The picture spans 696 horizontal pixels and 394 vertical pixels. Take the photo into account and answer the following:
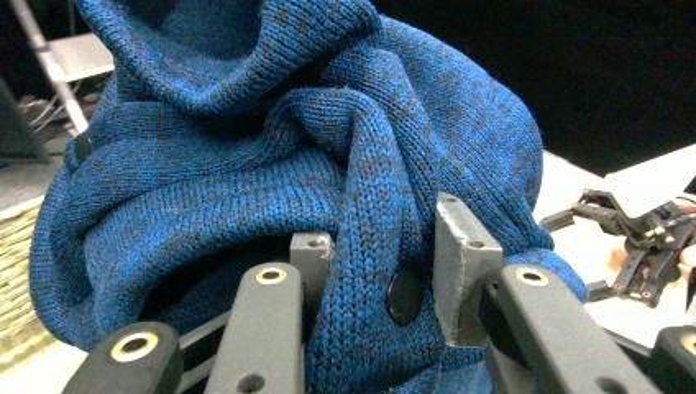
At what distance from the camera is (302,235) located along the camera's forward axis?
3.20 inches

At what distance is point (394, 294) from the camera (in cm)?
8.2

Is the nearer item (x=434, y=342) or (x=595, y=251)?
(x=434, y=342)

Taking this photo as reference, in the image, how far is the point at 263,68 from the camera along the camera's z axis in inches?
3.29

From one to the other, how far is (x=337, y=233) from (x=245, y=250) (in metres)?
0.03

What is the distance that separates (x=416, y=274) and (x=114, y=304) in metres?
0.07

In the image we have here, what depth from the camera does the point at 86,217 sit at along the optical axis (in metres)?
0.09

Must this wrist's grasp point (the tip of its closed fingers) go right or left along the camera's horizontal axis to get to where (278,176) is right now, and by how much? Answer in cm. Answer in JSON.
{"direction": "left", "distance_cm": 2.7}

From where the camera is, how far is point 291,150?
94 millimetres

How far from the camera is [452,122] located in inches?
4.15

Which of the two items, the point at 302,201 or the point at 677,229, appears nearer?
the point at 302,201

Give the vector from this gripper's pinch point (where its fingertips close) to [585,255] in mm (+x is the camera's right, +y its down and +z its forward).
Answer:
(280, 64, 319)

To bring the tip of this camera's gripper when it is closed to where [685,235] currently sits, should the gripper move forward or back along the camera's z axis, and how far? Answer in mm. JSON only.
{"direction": "forward", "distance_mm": 211}

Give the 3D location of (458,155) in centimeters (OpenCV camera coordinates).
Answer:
(3.1, -1.2, 10.0)

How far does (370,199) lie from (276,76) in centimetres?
3.8

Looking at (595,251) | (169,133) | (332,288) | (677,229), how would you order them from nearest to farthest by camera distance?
(332,288)
(169,133)
(677,229)
(595,251)

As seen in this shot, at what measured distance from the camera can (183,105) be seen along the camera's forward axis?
0.09 metres

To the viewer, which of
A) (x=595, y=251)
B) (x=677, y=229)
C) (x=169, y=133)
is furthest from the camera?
(x=595, y=251)

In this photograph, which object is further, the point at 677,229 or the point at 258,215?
the point at 677,229

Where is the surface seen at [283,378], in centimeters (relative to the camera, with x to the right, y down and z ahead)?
(-0.9, 2.5, 4.8)

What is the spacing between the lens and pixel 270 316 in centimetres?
5.9

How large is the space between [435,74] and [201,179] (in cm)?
7.5

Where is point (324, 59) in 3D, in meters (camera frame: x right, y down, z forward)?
(-0.006, -0.035, 0.091)

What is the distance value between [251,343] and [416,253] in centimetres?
4.7

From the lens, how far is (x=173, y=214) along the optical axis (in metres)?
0.09

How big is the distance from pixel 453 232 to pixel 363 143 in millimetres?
28

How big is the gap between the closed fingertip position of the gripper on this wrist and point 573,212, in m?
0.41
